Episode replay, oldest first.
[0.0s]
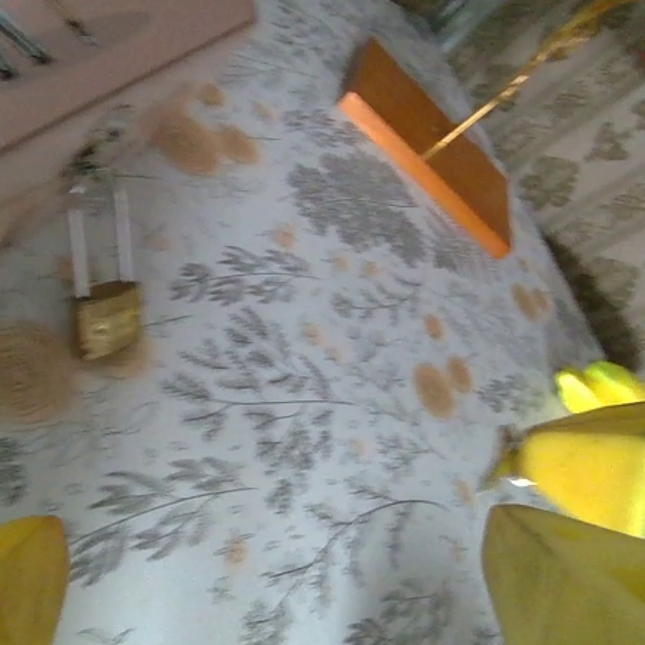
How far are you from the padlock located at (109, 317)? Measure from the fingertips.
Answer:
It's 14.3 cm.
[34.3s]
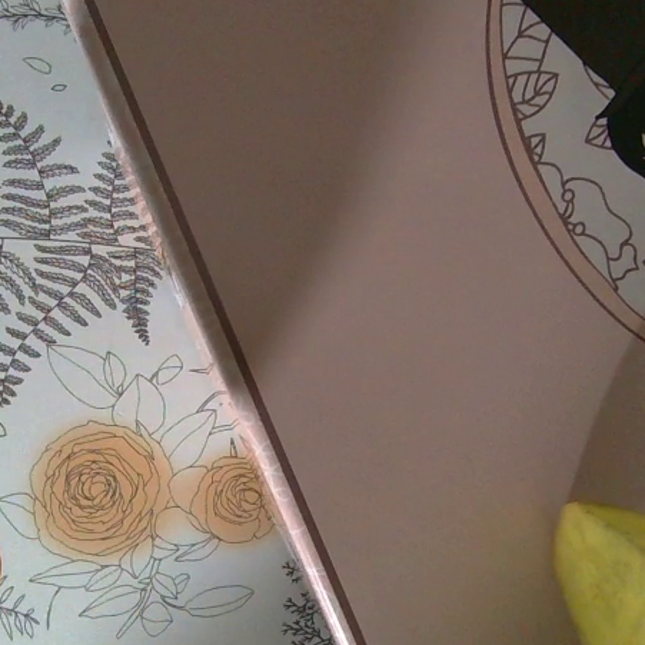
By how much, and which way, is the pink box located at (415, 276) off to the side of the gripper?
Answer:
Something like 2.4 cm to the right.
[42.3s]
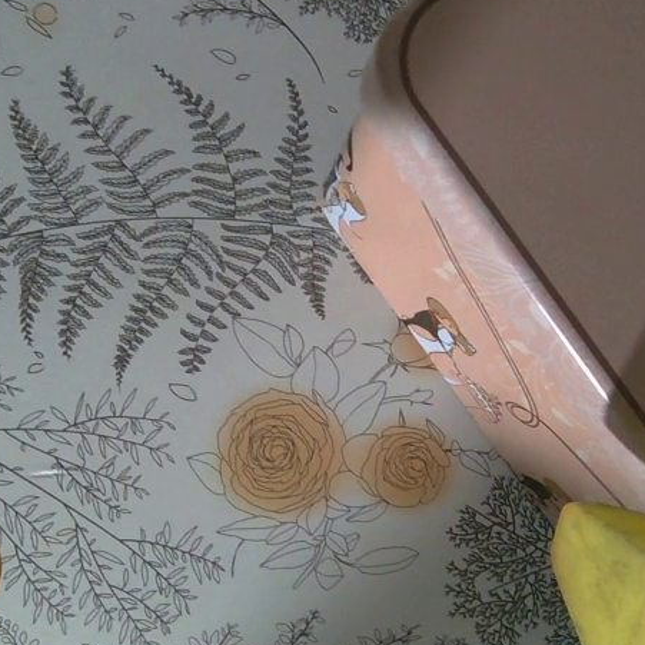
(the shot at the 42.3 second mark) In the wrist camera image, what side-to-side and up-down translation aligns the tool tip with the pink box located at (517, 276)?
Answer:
Roughly 4.3 cm to the right and 3.8 cm up.
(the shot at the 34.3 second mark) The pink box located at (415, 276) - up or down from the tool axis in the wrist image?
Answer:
Up.
